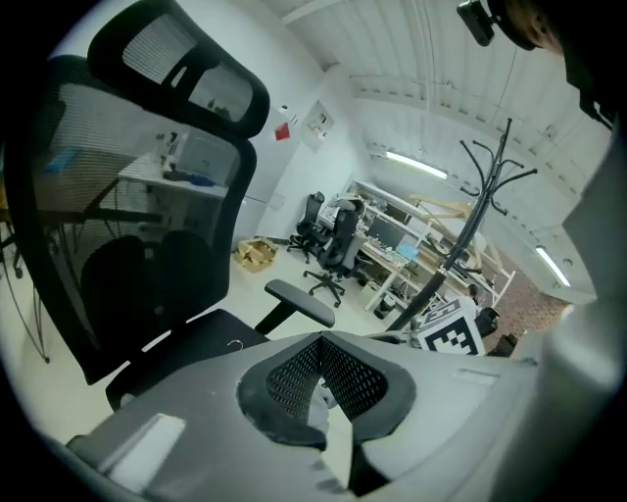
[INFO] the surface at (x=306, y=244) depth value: 263.9 centimeters
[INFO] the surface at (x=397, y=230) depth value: 235.1 centimeters
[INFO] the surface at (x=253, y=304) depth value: 113.6 centimeters
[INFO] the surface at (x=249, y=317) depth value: 102.1 centimeters
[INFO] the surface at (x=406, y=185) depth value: 312.5 centimeters
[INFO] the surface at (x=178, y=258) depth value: 26.1 centimeters
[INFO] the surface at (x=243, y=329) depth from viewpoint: 45.3 centimeters
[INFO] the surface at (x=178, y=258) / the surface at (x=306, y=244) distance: 238.6 centimeters
